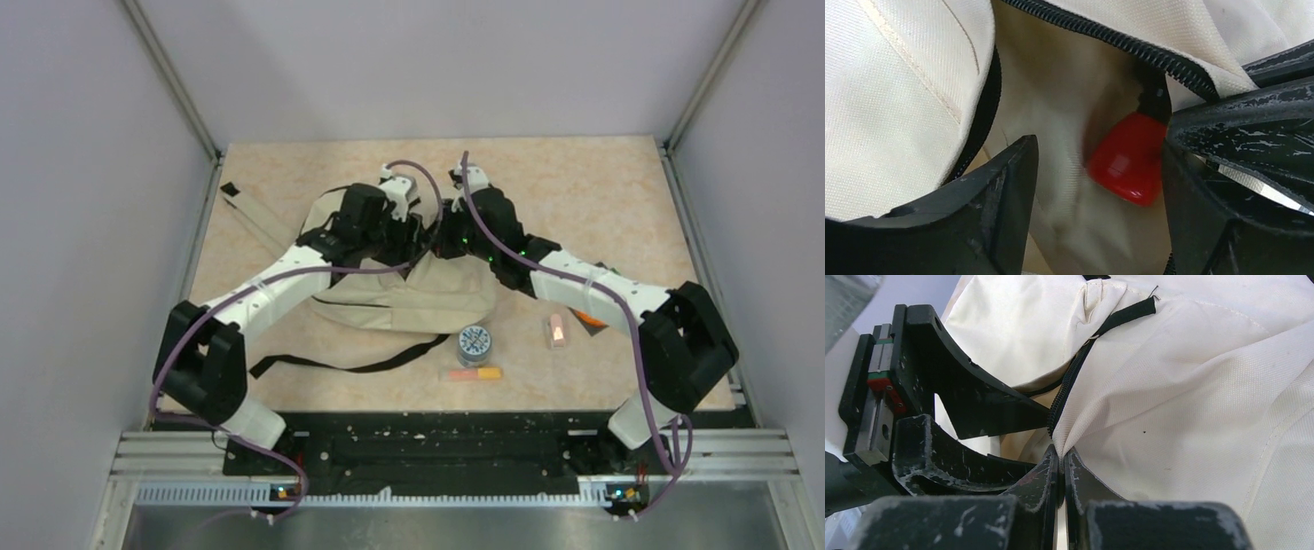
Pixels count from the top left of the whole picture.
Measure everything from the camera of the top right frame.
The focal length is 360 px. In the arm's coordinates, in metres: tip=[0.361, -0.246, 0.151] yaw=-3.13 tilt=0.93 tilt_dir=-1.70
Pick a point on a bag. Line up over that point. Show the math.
Bag: pixel (865, 52)
Where the gripper would land: (1086, 144)
Error right in the image ≈ -0.093 m
Error up in the image ≈ 0.039 m
Image right, in the arm's axes = (cos(yaw), sin(yaw)) = (cos(-3.13), sin(-3.13)) = (-1.000, -0.012)
Image up, in the arm's axes = (-sin(yaw), cos(yaw)) = (0.012, -1.000)
Move = error right × image right + error up × image up = -0.093 × (-1.000, -0.012) + 0.039 × (0.012, -1.000) = (0.093, -0.038) m
Target = tip + move = (0.361, -0.246) + (0.093, -0.038) = (0.454, -0.284) m
Distance to move = √(0.093² + (-0.038)²) = 0.100 m
Already lined up (within 0.02 m)? 0.100 ≥ 0.02, so no
